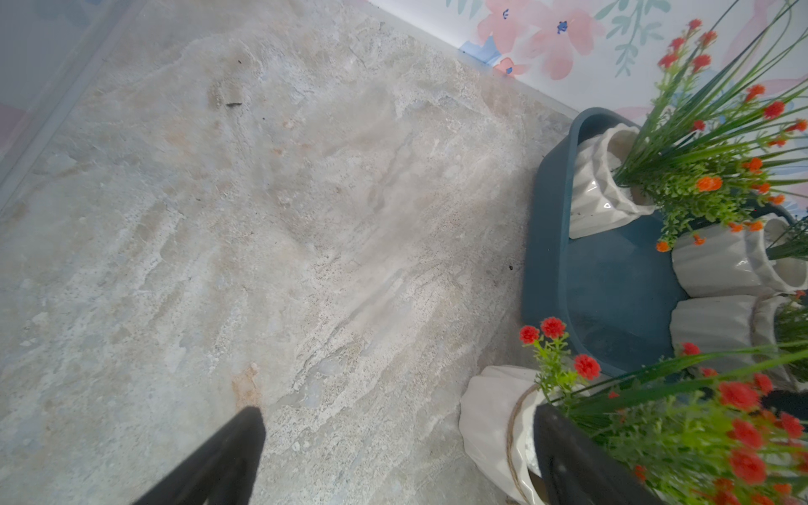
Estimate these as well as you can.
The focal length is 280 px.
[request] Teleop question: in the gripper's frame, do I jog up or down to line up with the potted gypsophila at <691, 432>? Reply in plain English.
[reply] Move the gripper down.
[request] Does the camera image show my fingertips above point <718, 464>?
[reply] Yes.
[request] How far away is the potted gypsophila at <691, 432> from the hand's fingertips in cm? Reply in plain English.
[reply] It measures 12.1cm.
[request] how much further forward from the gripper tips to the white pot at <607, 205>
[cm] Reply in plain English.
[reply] 19.9cm forward.
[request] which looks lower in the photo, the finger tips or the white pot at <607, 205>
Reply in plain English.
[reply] In the photo, the finger tips appear lower than the white pot at <607, 205>.
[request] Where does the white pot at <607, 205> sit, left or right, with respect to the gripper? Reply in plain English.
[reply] Easy: right.
